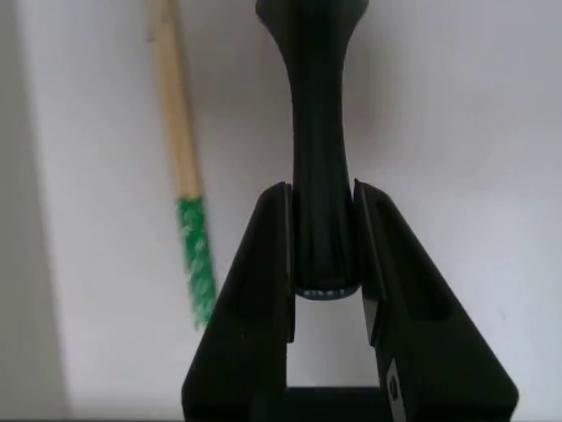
**Question:** What's the distance to the chopsticks near (180,181) from the camera position?
A: 43 centimeters
B: 23 centimeters
**Answer:** B

**Question:** distance camera pixel (192,116)
A: 41 centimeters
B: 22 centimeters
**Answer:** B

**Question:** If I'm looking through this camera, how far away is pixel (186,88)?
A: 10 centimeters
B: 5 centimeters
C: 46 centimeters
D: 21 centimeters
**Answer:** D

**Question:** How distant is the chopsticks near (180,181) from pixel (269,63)?
A: 8 centimeters
B: 30 centimeters
C: 59 centimeters
D: 15 centimeters
**Answer:** A

**Question:** How far does pixel (281,85) lie from the point of view of this shot?
A: 21 centimeters
B: 83 centimeters
C: 41 centimeters
**Answer:** A

**Question:** Compute the depth of pixel (269,63) in camera coordinates.
A: 12 centimeters
B: 21 centimeters
**Answer:** B

**Question:** how far away is pixel (180,157) from the camera in this shot
A: 22 centimeters
B: 11 centimeters
**Answer:** A

**Question:** Depth of pixel (185,333) from the viewer?
A: 25 centimeters
B: 54 centimeters
**Answer:** A

